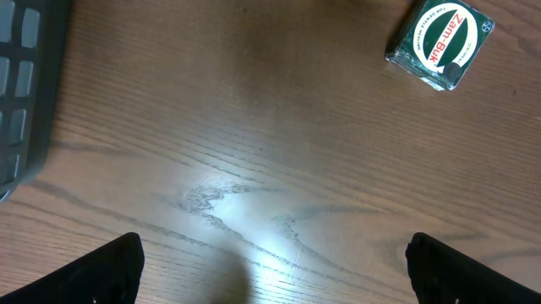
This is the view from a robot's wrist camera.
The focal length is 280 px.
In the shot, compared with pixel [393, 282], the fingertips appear higher.
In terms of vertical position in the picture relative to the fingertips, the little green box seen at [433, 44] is further up.
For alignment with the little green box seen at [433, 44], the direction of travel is right.
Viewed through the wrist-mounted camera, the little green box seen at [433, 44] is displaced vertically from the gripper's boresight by 2.1 inches up.
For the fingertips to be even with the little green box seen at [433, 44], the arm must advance 6.7 inches.
